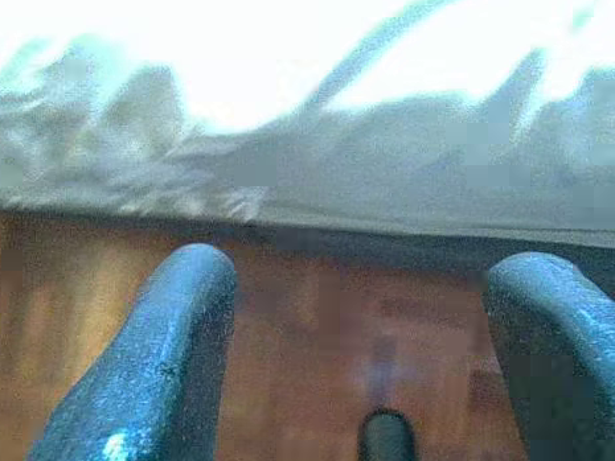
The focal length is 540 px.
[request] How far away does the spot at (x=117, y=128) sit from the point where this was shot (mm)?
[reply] 287 mm.
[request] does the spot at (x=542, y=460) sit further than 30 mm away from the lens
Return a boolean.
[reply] True
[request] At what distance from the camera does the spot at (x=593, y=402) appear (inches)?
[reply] 2.5 in.
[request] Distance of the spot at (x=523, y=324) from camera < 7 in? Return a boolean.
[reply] True
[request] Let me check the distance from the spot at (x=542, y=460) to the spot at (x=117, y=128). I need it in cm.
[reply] 26.6 cm.
